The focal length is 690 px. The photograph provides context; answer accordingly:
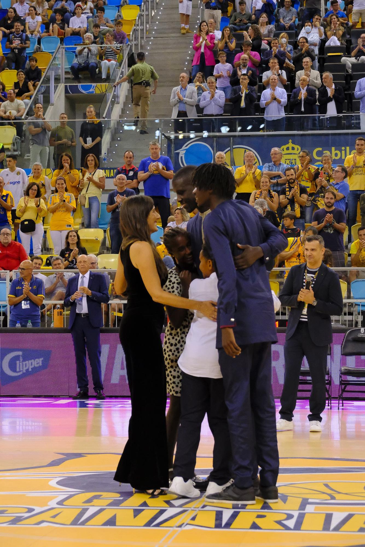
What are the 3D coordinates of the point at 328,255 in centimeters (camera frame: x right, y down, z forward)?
(195, -24, 921)

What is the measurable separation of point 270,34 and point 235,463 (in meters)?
15.2

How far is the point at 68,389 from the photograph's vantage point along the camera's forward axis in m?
10.1

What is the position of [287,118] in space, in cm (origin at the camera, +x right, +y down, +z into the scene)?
(199, -294, 1309)

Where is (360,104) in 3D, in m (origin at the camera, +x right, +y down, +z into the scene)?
(3.88, -3.69, 15.08)

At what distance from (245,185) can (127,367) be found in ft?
27.3

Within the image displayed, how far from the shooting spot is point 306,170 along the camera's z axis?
40.9 feet

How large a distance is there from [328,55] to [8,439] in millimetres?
13441

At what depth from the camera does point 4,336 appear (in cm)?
1025

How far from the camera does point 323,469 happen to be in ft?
16.0

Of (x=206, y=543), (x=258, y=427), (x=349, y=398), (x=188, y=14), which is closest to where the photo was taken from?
(x=206, y=543)

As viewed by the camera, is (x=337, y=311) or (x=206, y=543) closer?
(x=206, y=543)

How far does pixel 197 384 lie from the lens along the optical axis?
4.10m

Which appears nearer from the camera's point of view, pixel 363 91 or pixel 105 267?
pixel 105 267

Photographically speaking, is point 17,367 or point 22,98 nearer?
point 17,367

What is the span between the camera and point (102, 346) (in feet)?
33.1

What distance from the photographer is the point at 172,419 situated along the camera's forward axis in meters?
4.48

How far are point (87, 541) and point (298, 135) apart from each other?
10840 millimetres

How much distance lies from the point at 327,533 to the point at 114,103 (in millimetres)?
13804

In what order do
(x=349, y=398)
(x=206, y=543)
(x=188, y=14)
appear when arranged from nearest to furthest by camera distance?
(x=206, y=543) → (x=349, y=398) → (x=188, y=14)

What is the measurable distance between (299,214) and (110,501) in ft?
28.5

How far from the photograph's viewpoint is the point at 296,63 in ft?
53.0

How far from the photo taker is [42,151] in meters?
14.1
